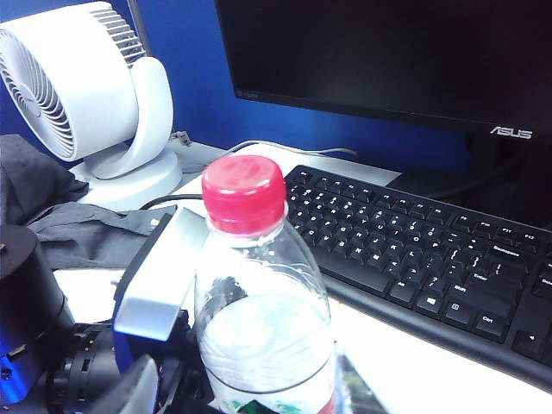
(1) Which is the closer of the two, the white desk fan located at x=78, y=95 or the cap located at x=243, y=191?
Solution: The cap.
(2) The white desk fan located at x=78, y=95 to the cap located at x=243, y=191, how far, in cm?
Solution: 42.0 centimetres.
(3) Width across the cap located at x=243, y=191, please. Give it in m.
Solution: 0.035 metres.
